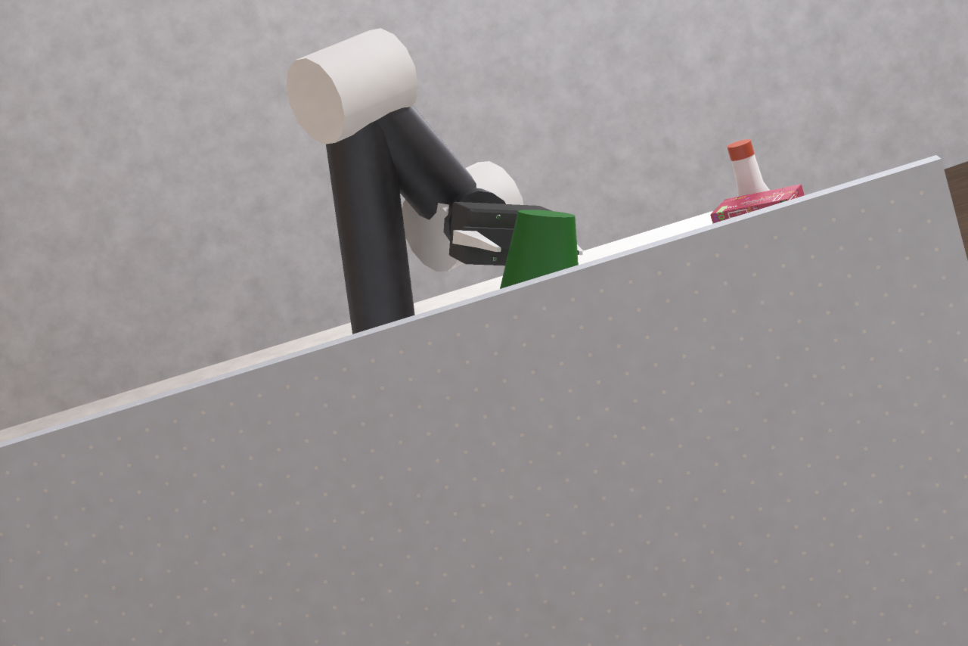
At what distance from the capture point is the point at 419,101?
17.652ft

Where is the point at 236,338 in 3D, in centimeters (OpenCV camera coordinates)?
(-64.8, 4.1, 543.9)

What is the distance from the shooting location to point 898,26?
5.524 m

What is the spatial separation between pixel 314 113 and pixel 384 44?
4.10 inches

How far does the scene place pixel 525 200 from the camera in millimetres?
5475

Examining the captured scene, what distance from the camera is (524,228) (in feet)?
6.692

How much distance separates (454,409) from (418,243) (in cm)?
38.5

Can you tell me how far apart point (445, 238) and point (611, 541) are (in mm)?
437

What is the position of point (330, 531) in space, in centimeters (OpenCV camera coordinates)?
(-14.9, 20.2, 202.0)

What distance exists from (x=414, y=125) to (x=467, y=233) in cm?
16.4

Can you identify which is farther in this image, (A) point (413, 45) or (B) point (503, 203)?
(A) point (413, 45)

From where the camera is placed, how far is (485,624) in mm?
2046

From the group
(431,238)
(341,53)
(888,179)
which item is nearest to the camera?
(888,179)

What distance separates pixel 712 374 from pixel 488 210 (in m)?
0.317

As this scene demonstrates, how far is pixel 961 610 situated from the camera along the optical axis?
205.1cm

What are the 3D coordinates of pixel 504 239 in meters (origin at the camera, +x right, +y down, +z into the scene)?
(0.022, -0.087, 2.155)

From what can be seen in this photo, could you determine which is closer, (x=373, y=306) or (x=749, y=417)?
(x=749, y=417)

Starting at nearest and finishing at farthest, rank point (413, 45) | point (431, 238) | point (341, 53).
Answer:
1. point (341, 53)
2. point (431, 238)
3. point (413, 45)

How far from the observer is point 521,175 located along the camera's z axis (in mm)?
5459

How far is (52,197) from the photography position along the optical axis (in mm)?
5295

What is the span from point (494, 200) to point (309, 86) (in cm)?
24.7

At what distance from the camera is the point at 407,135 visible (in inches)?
87.28
